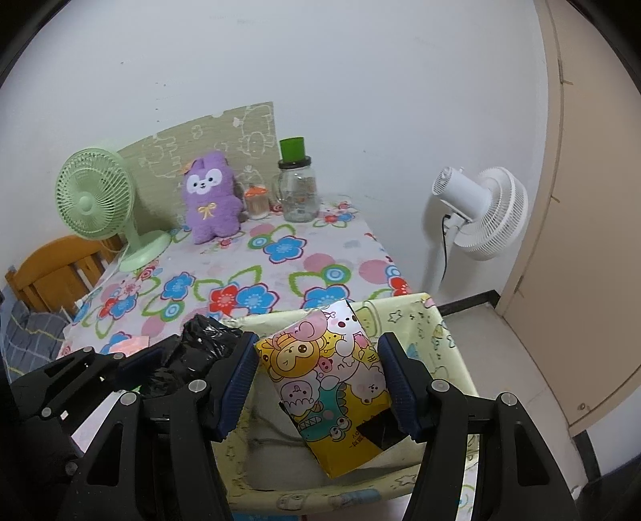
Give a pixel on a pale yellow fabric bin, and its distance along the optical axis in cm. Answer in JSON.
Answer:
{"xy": [437, 349], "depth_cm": 18.0}

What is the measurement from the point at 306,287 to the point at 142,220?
1.917ft

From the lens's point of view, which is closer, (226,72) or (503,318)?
(226,72)

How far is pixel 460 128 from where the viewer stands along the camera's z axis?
1.896ft

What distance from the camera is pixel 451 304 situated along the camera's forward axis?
111.7 centimetres

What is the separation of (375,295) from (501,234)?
1.347ft

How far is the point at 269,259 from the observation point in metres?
0.45

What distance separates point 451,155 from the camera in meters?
0.64

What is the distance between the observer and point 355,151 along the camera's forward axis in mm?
604

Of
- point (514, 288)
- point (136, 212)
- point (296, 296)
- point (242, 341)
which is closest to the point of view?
point (242, 341)

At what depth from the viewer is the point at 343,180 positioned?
25.59 inches

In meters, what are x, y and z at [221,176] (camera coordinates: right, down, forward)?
(-0.224, -0.228, 0.511)

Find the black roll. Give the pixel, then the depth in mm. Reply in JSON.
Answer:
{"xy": [200, 345], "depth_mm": 115}

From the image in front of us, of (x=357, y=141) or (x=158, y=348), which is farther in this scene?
(x=357, y=141)

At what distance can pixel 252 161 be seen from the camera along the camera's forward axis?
1.894ft

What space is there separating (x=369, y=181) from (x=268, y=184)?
285mm

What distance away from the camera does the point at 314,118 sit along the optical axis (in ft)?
1.75

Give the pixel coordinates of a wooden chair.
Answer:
(52, 273)

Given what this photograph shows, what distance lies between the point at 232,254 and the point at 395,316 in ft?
1.20

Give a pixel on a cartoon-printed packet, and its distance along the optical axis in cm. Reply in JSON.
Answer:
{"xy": [333, 421], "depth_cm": 8.9}

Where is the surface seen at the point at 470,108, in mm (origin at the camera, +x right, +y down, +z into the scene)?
(479, -522, 534)
